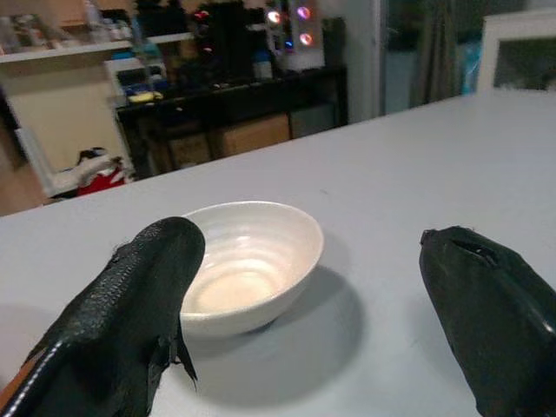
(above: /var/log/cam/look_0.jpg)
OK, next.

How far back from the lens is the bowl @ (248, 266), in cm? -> 31.5 cm
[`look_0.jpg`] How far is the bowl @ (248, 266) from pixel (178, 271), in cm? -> 23.4 cm
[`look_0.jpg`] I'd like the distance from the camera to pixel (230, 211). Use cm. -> 32.8 cm
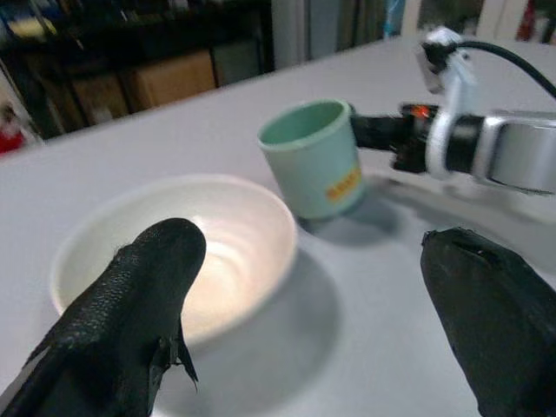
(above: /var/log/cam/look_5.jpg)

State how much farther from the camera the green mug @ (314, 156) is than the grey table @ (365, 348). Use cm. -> 4.8 cm
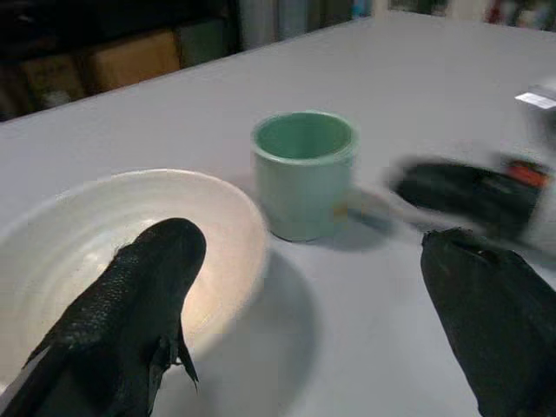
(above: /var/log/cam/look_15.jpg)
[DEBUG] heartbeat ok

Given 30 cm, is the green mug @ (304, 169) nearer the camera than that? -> yep
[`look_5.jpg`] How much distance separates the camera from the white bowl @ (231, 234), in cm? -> 28.8 cm
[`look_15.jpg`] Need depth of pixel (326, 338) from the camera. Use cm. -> 21.7 cm
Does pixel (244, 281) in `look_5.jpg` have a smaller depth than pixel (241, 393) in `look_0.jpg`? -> nope
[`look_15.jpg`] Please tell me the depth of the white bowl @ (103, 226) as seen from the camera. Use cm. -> 24.1 cm
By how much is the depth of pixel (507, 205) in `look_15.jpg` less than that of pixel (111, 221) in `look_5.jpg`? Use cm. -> 4.0 cm
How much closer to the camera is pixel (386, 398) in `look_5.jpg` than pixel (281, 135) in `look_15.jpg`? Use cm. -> 8.4 cm
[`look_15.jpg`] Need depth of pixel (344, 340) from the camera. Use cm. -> 21.6 cm
